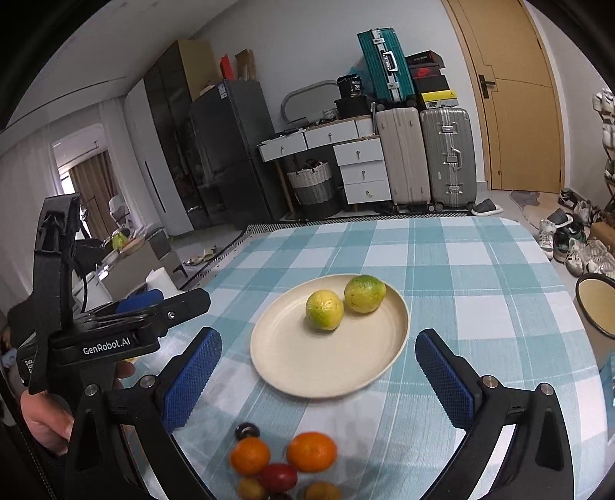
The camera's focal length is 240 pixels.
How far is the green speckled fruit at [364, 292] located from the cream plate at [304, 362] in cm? 11.2 cm
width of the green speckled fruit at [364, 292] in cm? 4.9 cm
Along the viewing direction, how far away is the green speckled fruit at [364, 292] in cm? 28.5 cm
